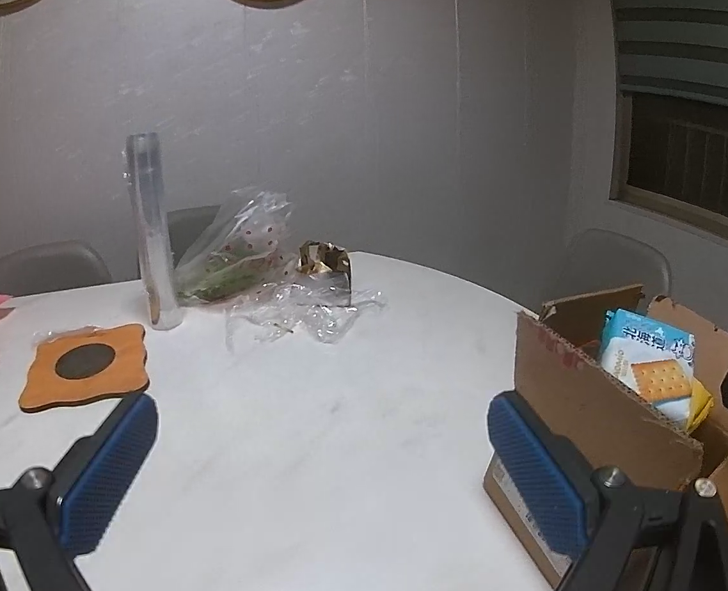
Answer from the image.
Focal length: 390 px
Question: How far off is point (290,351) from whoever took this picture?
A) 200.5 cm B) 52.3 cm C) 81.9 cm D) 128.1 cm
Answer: B

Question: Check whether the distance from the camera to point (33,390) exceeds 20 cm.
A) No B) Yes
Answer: B

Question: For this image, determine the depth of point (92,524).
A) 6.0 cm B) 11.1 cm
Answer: A

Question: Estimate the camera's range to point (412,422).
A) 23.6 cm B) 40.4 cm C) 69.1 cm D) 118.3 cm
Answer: B

